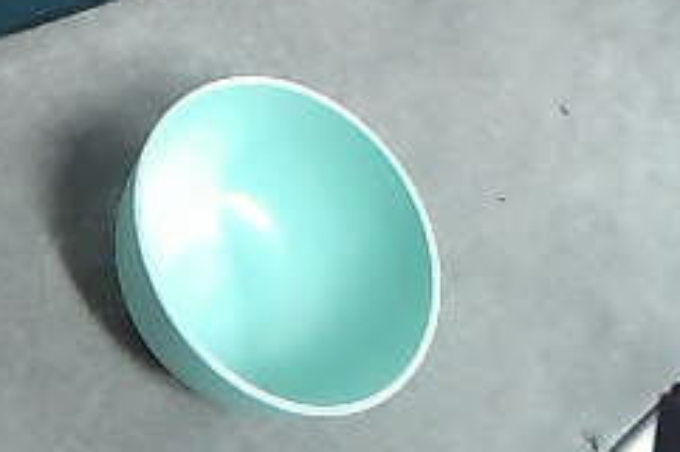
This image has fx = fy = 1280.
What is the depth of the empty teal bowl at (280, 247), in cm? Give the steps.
True span ≈ 11.7 cm
Edge pixels: (117, 225), (439, 267)
Apparent span = √((439 - 117)² + (267 - 225)²) = 325 px
Depth = focal length · true span / apparent span = 1280 · 11.7 / 325 = 46.1 cm
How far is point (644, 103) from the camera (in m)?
0.64
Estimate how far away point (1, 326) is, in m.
0.42
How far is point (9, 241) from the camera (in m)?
0.44
